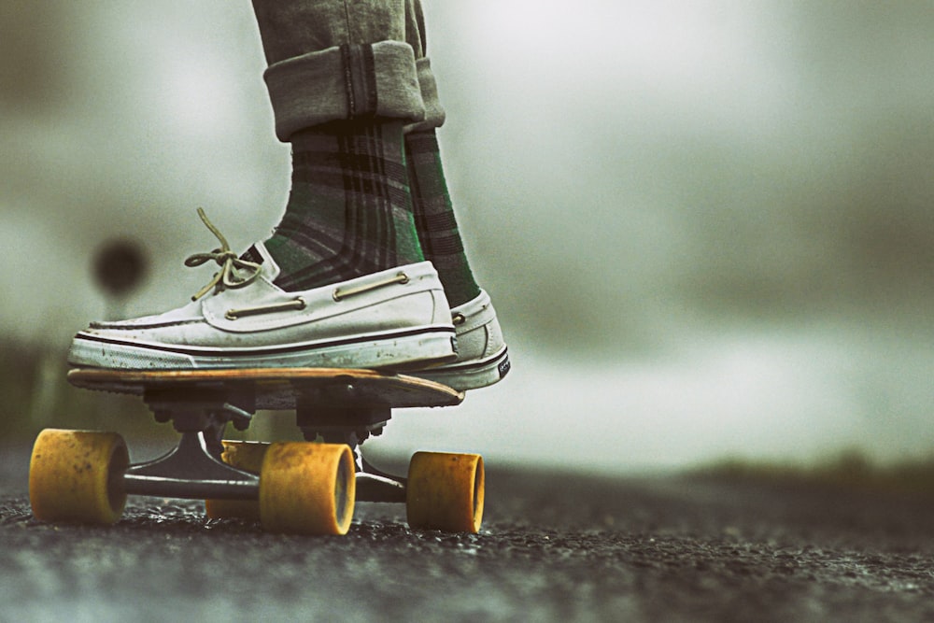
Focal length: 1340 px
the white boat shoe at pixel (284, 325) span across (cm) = 8.7
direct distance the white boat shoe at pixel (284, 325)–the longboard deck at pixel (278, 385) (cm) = 4.2
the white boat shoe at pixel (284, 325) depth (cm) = 94.3
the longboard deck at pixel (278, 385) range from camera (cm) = 93.5
